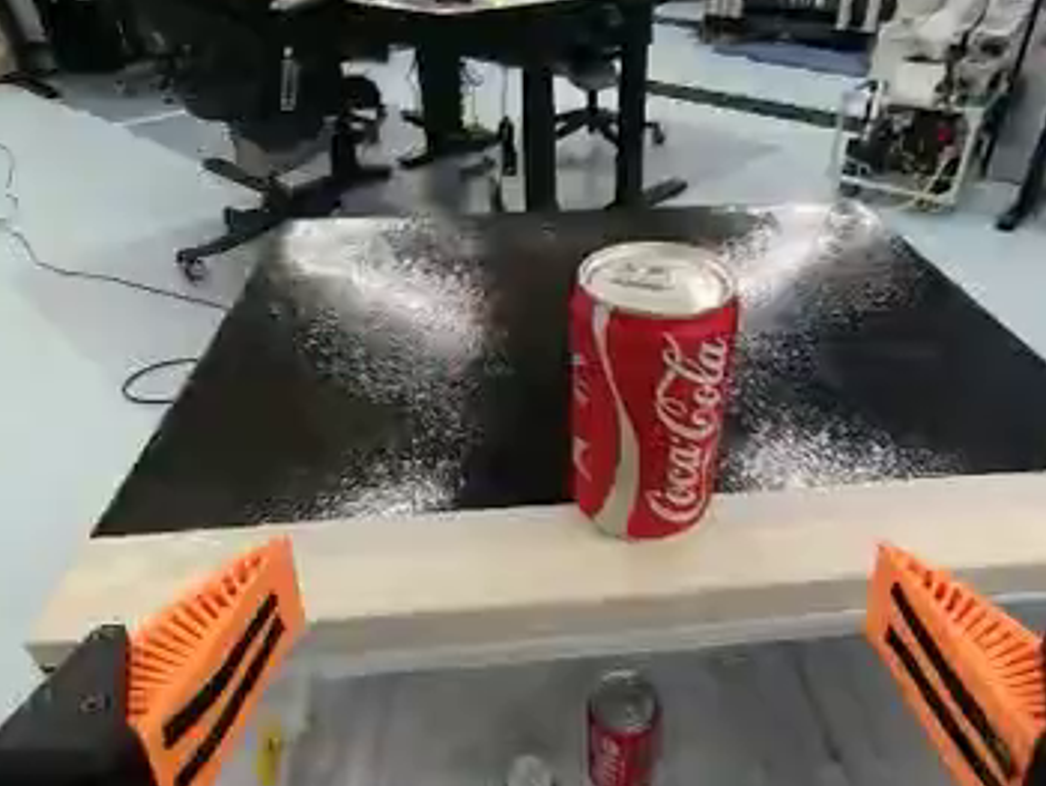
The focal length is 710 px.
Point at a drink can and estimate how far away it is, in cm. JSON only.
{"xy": [626, 706], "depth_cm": 55.4}
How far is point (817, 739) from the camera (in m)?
0.644
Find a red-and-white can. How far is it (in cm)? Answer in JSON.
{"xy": [653, 306], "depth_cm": 23.3}
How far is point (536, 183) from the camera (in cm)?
223.2
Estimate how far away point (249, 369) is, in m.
0.396
